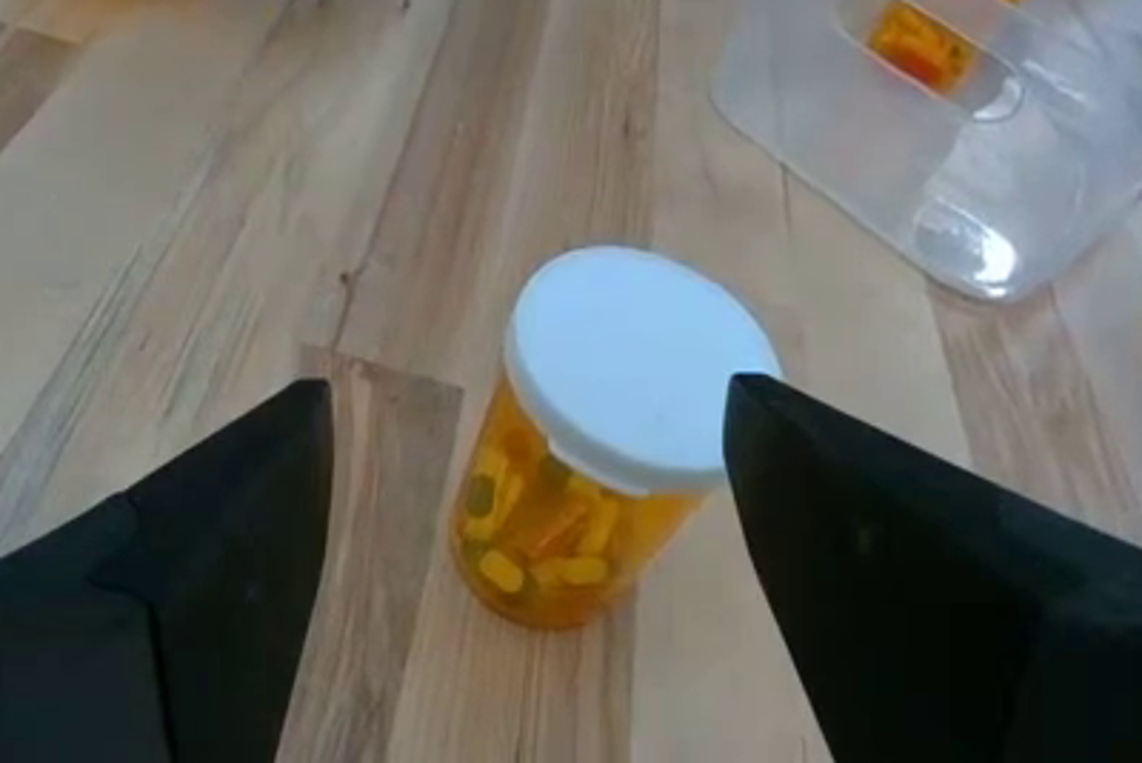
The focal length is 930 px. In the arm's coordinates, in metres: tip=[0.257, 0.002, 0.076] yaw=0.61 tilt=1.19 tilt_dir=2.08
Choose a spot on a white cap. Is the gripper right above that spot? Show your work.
White cap: pixel (635, 335)
Spot straight below the gripper: (397, 720)
Error right in the image ≈ 0.025 m
Error up in the image ≈ 0.037 m
Image right, in the arm's axes = (cos(yaw), sin(yaw)) = (cos(0.61), sin(0.61)) = (0.820, 0.573)
Image up, in the arm's axes = (-sin(yaw), cos(yaw)) = (-0.573, 0.820)
Move = error right × image right + error up × image up = 0.025 × (0.820, 0.573) + 0.037 × (-0.573, 0.820) = (-0.001, 0.045) m
Target = tip + move = (0.257, 0.002) + (-0.001, 0.045) = (0.256, 0.047) m
Distance to move = √((-0.001)² + 0.045²) = 0.045 m
Lined up (within 0.02 m)? 0.045 ≥ 0.02, so no
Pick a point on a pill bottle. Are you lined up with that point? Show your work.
Pill bottle: pixel (598, 464)
Spot straight below the gripper: (397, 720)
Error right in the image ≈ 0.018 m
Error up in the image ≈ 0.015 m
Image right, in the arm's axes = (cos(yaw), sin(yaw)) = (cos(0.61), sin(0.61)) = (0.820, 0.573)
Image up, in the arm's axes = (-sin(yaw), cos(yaw)) = (-0.573, 0.820)
Move = error right × image right + error up × image up = 0.018 × (0.820, 0.573) + 0.015 × (-0.573, 0.820) = (0.006, 0.023) m
Target = tip + move = (0.257, 0.002) + (0.006, 0.023) = (0.263, 0.025) m
Distance to move = √(0.006² + 0.023²) = 0.024 m
Lined up (within 0.02 m)? 0.024 ≥ 0.02, so no
